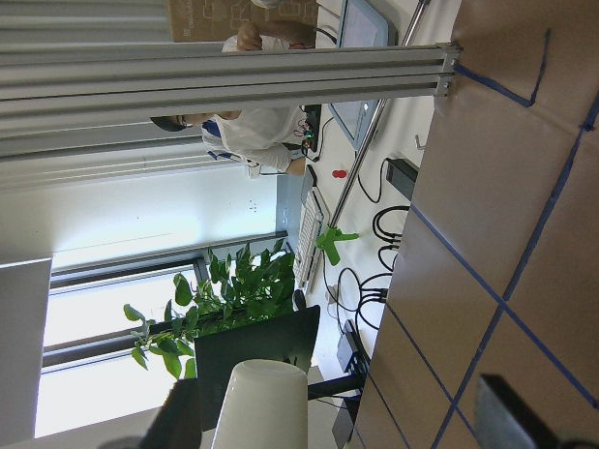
<question>Which is the far one, the surface at (573, 294) or the surface at (331, 168)? Return JSON.</question>
<answer>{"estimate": "surface at (331, 168)"}</answer>
<question>Which is nearest the camera out of the surface at (487, 179) and the surface at (352, 219)? Return JSON.</question>
<answer>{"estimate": "surface at (487, 179)"}</answer>
<question>I need to know which of the surface at (313, 155) and the surface at (588, 114) is farther from the camera. Return JSON.</question>
<answer>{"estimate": "surface at (313, 155)"}</answer>
<question>I'd like to know the distance between the surface at (588, 114) and the surface at (149, 89). Report lengths in cm. Return JSON.</question>
<answer>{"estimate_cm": 45.3}</answer>
<question>does the surface at (149, 89) sit further than 100 cm away from the lens
Return JSON.</question>
<answer>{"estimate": false}</answer>
